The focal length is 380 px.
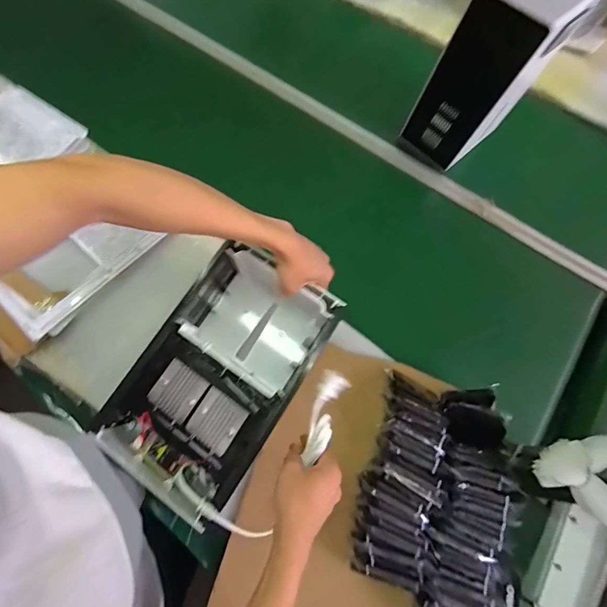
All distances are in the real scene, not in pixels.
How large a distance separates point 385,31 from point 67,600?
55.76 inches

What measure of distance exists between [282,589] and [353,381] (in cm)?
36.2

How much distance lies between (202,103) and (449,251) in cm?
93.8

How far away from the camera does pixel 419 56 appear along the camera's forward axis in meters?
1.135

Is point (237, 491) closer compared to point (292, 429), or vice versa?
point (237, 491)

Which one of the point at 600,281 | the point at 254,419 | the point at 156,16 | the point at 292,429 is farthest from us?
the point at 156,16

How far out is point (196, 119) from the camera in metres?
1.254

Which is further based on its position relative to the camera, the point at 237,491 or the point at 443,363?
the point at 443,363

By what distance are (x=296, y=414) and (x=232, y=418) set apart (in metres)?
0.168

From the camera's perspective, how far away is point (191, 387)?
1.835 feet

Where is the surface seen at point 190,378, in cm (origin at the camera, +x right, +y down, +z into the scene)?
(-17.2, 11.0, 56.1)

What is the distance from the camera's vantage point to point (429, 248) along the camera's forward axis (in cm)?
104.6

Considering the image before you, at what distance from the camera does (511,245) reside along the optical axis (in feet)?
3.158

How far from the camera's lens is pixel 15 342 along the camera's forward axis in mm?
598

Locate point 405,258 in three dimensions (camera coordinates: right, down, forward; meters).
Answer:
(0.276, -0.129, 1.076)

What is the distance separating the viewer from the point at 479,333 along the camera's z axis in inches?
39.84

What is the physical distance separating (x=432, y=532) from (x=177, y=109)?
53.46 inches

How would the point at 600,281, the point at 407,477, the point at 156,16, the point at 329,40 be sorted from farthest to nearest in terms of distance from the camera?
1. the point at 329,40
2. the point at 156,16
3. the point at 600,281
4. the point at 407,477

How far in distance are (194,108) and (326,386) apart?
115.1cm

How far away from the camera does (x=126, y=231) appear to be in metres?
0.700

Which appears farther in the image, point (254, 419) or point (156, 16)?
point (156, 16)

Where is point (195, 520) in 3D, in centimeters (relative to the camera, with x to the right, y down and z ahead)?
(-14.1, 27.3, 49.7)

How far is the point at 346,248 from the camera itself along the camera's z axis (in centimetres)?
111.1
